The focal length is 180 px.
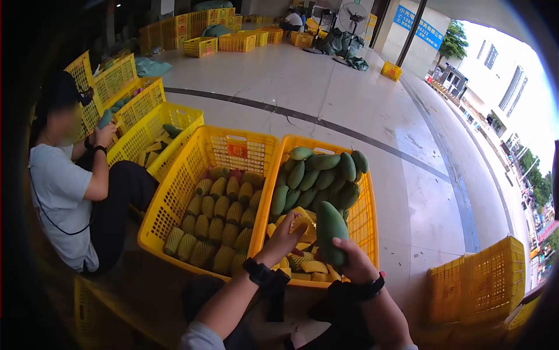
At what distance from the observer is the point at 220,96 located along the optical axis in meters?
1.452

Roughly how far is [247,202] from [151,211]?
44.5 centimetres

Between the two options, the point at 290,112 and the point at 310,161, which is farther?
the point at 290,112

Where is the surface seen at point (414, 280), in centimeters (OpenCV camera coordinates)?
(70.7, 58.8, 74.5)

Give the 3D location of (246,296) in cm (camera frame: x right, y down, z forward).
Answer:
(-8.0, 19.8, 25.1)

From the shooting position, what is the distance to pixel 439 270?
684mm

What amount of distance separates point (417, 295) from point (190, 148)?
4.621 ft

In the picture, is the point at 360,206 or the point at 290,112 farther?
the point at 290,112

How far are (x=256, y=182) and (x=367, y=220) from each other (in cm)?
57.3

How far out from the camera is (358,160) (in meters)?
0.735

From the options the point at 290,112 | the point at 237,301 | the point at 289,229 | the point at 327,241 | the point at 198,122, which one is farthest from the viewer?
the point at 290,112

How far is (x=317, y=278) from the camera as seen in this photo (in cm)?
62.2

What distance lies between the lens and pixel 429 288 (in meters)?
0.671

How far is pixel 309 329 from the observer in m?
0.546

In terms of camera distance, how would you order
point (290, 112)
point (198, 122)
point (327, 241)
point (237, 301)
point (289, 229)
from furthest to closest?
point (290, 112), point (198, 122), point (289, 229), point (327, 241), point (237, 301)

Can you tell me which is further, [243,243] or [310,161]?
[310,161]

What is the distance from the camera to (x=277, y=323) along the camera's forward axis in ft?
1.823

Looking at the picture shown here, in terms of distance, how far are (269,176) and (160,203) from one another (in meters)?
0.434

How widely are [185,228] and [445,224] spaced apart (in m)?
1.699

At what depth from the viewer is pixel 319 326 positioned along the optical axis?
0.545 meters

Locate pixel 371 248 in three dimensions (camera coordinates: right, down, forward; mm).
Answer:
(274, 239, 554)

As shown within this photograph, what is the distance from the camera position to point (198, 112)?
2.598 ft

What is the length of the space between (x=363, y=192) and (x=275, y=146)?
16.79 inches
